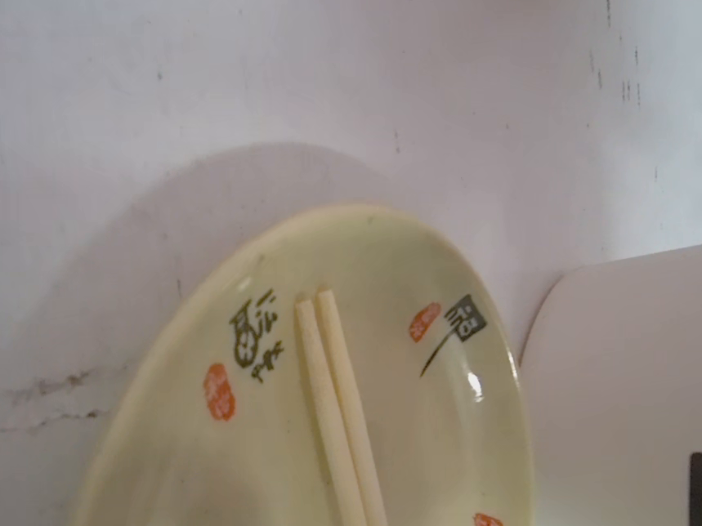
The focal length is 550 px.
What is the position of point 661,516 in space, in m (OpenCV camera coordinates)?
(0.094, 0.073, 0.170)

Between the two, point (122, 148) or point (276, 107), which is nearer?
point (122, 148)

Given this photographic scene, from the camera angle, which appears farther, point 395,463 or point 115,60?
point 395,463

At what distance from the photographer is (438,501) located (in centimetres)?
15.9

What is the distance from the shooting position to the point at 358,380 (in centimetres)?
13.3

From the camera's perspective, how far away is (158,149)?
0.325 ft

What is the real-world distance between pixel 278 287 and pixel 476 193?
0.11m

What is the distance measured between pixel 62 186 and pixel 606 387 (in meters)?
0.18

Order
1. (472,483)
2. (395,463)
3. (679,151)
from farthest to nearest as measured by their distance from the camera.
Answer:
(679,151), (472,483), (395,463)

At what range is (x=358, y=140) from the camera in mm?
149

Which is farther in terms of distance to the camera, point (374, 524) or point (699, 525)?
point (699, 525)

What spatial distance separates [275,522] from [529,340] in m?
0.14

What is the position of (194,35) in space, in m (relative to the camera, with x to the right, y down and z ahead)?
(-0.029, -0.038, 0.109)

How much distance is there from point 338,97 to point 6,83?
0.08 m

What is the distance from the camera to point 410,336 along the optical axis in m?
0.15

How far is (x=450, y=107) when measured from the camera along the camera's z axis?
19.1cm

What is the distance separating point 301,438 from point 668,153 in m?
0.38

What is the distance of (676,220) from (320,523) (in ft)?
1.31

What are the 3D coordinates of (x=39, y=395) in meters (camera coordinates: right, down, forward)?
(-0.047, 0.019, 0.076)

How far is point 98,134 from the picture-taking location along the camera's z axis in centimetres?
9.0

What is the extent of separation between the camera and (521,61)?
238mm

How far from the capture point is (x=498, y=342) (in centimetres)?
17.0

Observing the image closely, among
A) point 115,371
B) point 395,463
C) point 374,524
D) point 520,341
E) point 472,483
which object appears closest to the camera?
point 115,371
